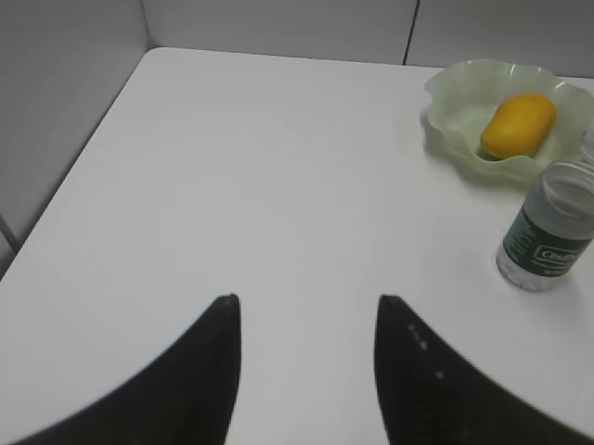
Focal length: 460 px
The bottle near (551, 231): left or right of the hand?
A) left
B) right
B
How far forward is the bottle near (551, 231), measured from the fingertips along where the gripper points?
A) 38.9cm
B) 14.8cm
C) 24.0cm
C
